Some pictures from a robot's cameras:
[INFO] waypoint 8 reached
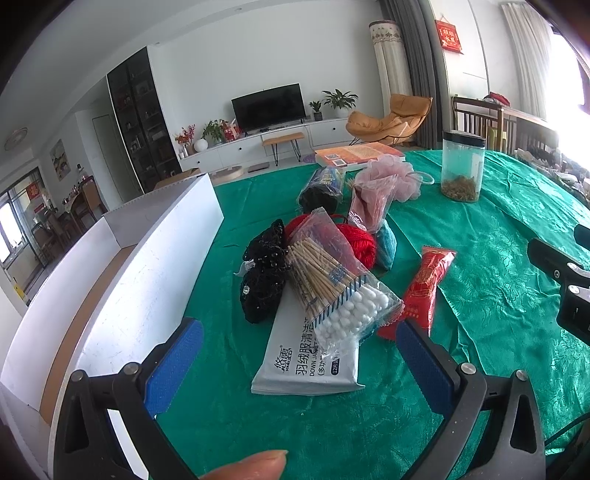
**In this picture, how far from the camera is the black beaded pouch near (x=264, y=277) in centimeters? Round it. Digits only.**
20

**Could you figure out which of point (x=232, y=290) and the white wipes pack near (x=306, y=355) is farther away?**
point (x=232, y=290)

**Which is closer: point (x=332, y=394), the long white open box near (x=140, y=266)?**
point (x=332, y=394)

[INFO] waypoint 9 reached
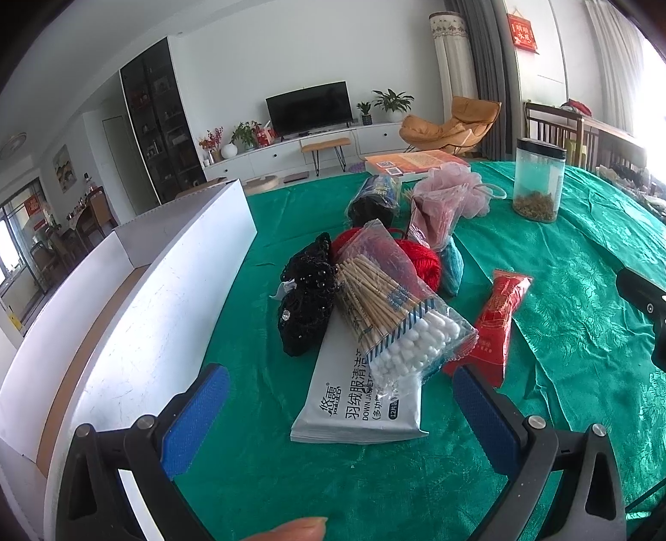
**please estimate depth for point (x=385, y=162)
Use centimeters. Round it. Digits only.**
54

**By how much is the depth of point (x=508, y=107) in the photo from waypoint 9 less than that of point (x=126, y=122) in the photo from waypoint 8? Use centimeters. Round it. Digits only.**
45

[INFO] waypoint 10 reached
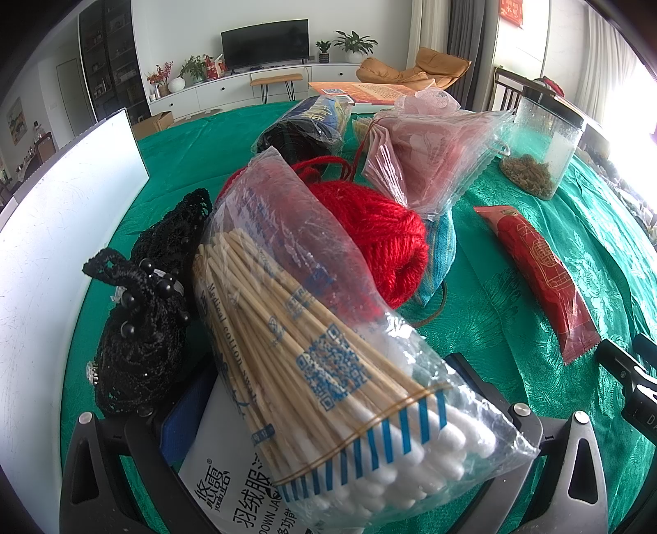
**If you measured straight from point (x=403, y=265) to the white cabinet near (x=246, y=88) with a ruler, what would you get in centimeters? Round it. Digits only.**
272

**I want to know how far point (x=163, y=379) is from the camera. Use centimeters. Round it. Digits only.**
6

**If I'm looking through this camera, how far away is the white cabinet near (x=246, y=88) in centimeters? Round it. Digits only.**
185

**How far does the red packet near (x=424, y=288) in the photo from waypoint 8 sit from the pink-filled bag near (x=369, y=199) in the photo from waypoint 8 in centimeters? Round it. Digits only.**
11

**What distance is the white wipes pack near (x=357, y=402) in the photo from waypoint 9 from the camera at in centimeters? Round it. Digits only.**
15

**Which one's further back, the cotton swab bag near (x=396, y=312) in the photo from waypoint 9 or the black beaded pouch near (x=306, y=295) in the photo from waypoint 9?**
black beaded pouch

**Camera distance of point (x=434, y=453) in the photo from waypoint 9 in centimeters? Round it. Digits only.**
12

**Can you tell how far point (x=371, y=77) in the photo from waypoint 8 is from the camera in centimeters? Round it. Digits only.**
215

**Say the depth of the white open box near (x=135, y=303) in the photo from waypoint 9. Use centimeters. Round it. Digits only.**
15

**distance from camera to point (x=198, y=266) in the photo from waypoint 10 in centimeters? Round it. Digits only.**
9

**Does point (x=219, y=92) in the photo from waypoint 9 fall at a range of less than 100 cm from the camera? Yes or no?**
No

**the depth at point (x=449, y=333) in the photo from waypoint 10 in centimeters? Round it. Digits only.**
12

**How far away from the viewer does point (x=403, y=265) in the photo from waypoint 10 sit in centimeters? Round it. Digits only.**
8

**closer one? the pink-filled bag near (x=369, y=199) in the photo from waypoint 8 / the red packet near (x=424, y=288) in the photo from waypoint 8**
red packet

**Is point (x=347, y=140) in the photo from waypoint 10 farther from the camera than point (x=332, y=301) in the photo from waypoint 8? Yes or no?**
Yes

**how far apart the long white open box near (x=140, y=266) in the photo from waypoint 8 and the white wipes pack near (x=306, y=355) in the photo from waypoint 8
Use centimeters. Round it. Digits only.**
18

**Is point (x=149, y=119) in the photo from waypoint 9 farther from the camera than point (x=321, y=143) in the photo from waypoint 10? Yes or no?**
Yes

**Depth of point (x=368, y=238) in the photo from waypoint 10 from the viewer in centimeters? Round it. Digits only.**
8

